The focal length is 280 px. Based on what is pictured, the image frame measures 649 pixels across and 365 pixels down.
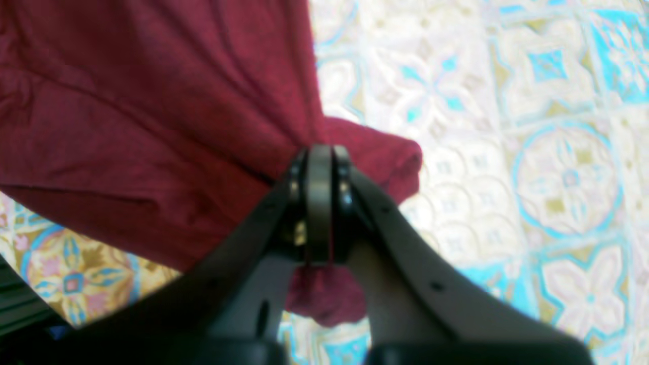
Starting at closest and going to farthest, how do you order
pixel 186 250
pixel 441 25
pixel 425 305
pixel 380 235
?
pixel 425 305
pixel 380 235
pixel 186 250
pixel 441 25

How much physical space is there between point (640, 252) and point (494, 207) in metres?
0.11

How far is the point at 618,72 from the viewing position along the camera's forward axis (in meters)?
0.21

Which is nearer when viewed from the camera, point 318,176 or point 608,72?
point 318,176

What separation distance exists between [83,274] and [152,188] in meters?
0.08

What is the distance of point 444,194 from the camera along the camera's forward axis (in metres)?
0.20

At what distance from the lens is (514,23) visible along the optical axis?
8.32 inches

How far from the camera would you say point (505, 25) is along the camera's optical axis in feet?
0.69

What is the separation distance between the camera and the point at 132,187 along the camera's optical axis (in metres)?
0.17

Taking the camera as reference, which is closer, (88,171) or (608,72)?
(88,171)

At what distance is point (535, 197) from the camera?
0.20 metres

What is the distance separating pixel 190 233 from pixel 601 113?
306mm

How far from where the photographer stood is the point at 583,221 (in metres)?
0.20

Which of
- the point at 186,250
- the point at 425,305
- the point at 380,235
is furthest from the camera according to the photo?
the point at 186,250

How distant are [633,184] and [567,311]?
0.351 ft

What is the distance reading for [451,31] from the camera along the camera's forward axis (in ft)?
0.69

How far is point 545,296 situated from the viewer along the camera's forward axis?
0.638ft

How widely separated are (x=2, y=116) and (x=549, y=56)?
0.38m

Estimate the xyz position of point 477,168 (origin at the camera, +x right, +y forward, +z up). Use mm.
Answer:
(111, 201, 11)

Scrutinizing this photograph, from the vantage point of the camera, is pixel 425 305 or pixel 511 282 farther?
pixel 511 282

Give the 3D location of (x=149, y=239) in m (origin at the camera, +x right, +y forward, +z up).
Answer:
(-0.106, 0.169, -0.035)

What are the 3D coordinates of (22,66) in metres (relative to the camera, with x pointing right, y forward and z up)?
(-0.192, 0.172, 0.074)

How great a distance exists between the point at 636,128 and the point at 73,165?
396 mm
